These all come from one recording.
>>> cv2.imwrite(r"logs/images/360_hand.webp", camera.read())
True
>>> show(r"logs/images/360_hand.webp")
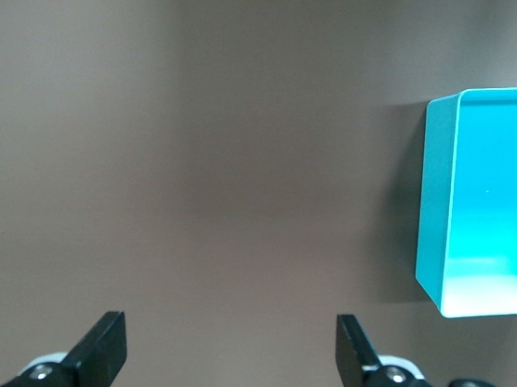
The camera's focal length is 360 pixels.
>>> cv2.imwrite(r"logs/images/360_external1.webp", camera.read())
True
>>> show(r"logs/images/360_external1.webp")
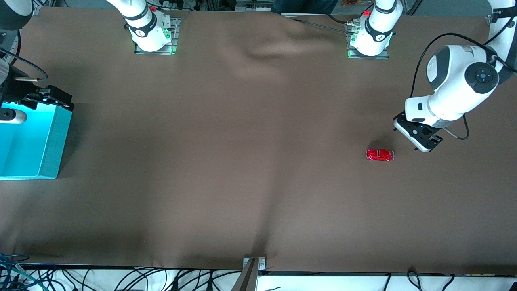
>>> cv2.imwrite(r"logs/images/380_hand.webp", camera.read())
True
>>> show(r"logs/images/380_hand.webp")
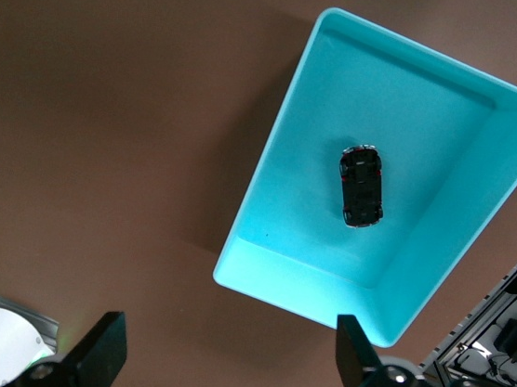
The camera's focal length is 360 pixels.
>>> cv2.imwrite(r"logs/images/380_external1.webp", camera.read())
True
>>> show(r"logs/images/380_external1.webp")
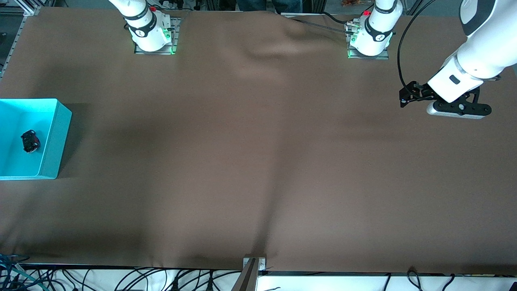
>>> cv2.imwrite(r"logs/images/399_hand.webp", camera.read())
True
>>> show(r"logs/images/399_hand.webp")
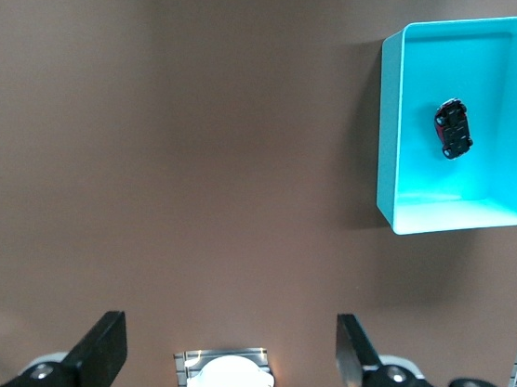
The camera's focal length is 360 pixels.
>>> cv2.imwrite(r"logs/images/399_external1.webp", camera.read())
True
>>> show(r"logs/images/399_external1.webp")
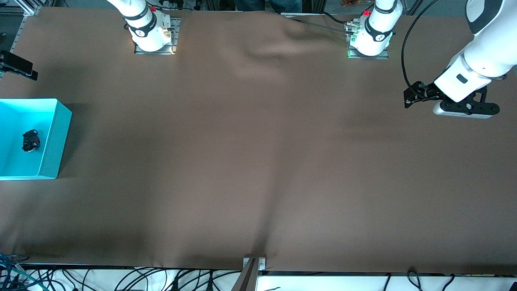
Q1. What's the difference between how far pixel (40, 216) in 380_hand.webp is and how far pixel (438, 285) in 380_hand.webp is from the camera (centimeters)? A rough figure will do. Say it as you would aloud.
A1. Fourteen centimetres

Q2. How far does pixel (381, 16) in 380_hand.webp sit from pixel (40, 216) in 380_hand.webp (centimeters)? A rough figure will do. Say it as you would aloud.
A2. Fifty-four centimetres

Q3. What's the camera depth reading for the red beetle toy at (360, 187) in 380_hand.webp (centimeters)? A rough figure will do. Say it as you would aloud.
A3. Forty-four centimetres

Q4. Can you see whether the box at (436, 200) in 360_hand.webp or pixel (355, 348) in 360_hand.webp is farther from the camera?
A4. The box at (436, 200) in 360_hand.webp

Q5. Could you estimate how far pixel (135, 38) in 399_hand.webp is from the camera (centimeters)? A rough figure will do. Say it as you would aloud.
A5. Fifty-seven centimetres

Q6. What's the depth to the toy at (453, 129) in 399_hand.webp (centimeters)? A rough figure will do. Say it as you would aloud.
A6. Sixty-two centimetres

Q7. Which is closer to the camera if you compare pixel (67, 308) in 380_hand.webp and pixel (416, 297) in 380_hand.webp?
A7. Pixel (416, 297) in 380_hand.webp

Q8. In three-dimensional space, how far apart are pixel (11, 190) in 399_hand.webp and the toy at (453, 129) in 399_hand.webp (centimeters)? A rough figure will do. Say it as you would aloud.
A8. Seventy-nine centimetres

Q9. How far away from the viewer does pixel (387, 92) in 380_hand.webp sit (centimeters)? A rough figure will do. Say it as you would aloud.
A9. Forty-two centimetres

